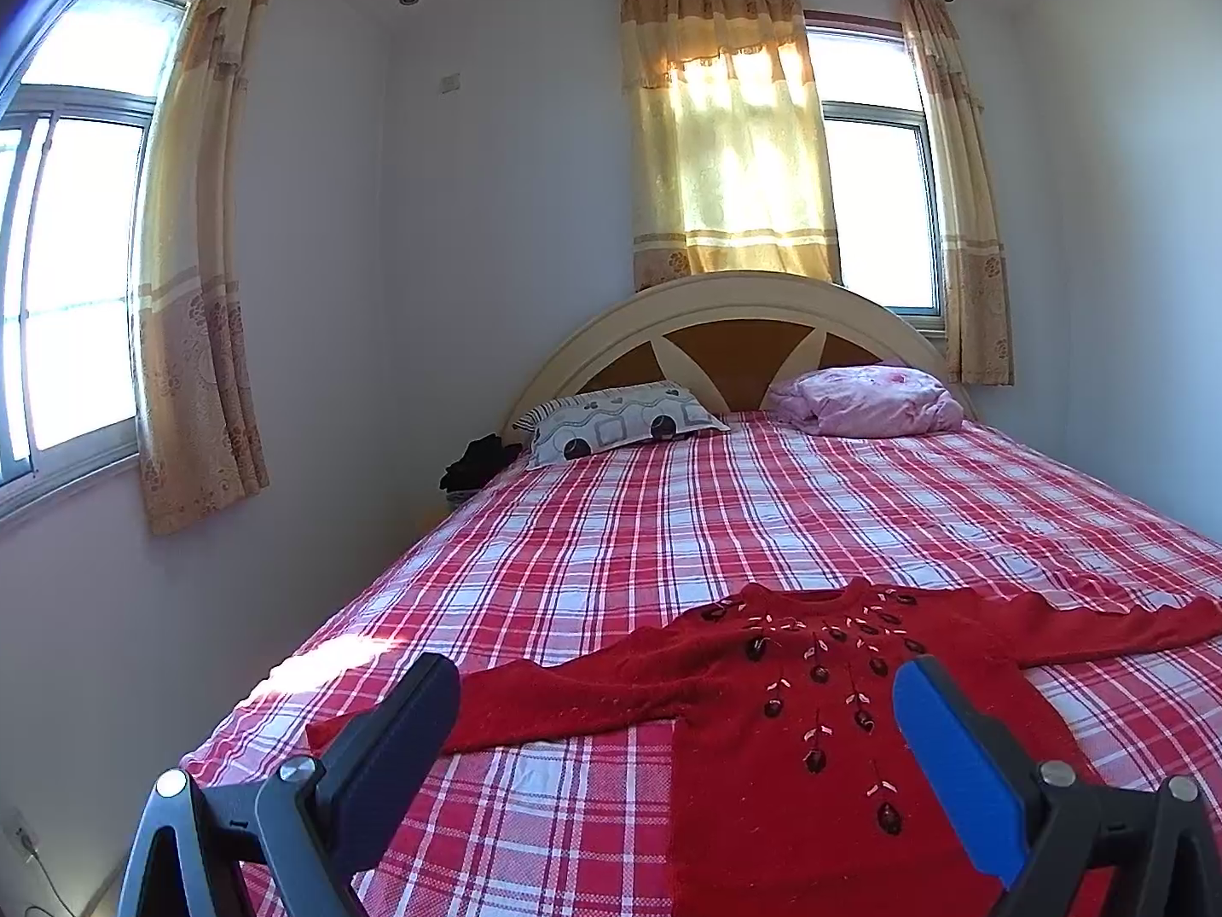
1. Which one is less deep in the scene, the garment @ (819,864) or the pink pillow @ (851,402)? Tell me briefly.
Looks like the garment.
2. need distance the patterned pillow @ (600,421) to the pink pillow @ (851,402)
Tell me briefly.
2.5 feet
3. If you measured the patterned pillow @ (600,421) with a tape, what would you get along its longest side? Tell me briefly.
Probably 1.7 feet.
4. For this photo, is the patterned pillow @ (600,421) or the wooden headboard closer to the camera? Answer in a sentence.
It's the patterned pillow.
